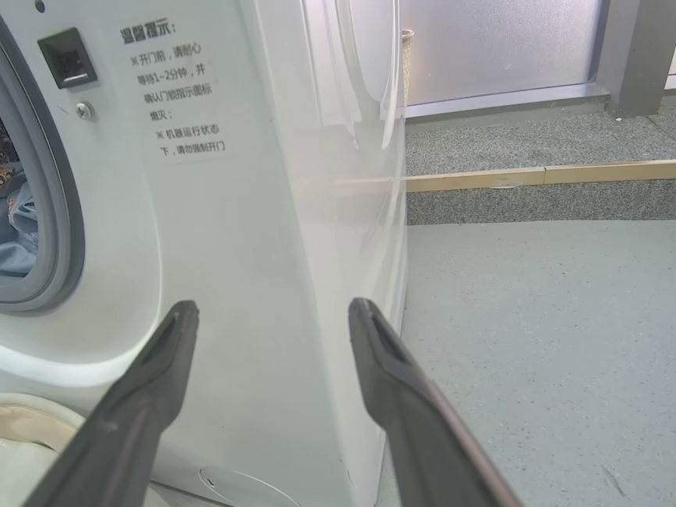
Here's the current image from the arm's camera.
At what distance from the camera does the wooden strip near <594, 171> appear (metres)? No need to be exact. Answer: about 0.72 metres
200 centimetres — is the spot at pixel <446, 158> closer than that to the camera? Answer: yes
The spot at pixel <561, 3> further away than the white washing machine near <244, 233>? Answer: yes
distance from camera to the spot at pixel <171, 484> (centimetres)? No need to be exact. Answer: about 41 centimetres
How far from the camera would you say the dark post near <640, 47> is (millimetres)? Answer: about 784 millimetres
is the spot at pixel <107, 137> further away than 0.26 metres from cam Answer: no
